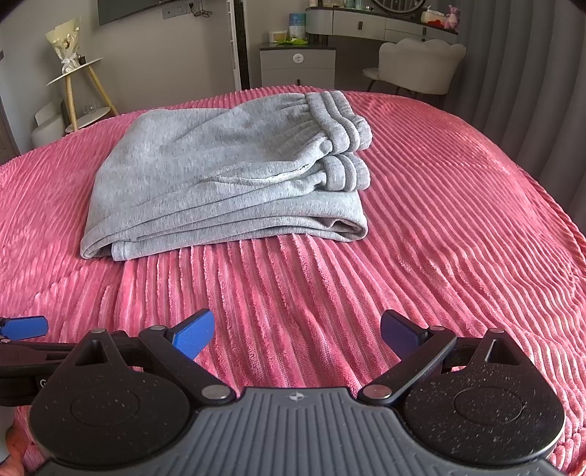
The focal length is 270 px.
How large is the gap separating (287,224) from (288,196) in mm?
29

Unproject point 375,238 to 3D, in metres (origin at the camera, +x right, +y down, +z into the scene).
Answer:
(0.083, -0.021, 0.296)

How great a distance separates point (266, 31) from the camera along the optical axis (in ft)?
5.404

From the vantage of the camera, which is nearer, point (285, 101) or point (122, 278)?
point (122, 278)

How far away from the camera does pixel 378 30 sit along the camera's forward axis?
53.61 inches

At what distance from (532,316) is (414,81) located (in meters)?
1.831

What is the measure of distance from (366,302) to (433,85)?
6.475 ft

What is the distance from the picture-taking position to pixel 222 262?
26.4cm

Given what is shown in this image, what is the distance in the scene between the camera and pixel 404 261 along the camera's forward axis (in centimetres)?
27.5

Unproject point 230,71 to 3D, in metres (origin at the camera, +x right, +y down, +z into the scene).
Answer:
(-0.620, -1.642, 1.948)

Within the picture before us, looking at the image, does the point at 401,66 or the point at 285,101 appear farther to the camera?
the point at 401,66

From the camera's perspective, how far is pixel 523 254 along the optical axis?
27.6 centimetres

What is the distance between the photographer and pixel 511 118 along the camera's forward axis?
41.77 inches

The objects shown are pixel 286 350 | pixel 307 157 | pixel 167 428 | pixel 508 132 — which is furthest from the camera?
pixel 508 132

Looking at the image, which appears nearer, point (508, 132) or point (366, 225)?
point (366, 225)

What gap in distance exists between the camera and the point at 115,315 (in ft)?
0.703

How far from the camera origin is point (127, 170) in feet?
0.937

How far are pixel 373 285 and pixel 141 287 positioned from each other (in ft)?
0.745

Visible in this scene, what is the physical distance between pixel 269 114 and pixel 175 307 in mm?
261

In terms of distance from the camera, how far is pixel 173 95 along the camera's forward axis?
203.3cm

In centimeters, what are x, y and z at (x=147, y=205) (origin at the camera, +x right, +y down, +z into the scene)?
(-16.2, -5.5, 25.2)

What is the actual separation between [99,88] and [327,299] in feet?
9.731

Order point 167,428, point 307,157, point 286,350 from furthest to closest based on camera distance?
1. point 307,157
2. point 286,350
3. point 167,428
